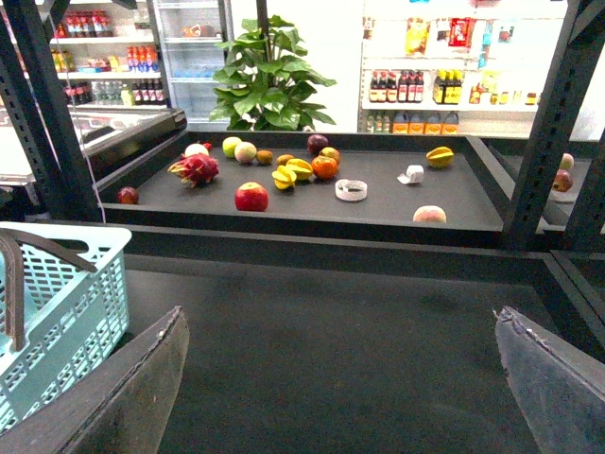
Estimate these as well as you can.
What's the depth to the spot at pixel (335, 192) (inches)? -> ~47.3in
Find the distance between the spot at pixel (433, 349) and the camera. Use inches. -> ~25.2in
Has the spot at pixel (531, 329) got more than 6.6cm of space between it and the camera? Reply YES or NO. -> YES
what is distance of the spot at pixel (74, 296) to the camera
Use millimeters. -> ~497mm
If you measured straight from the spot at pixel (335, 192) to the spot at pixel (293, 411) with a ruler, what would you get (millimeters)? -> ~767mm
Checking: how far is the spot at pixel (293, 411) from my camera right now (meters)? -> ~0.550m
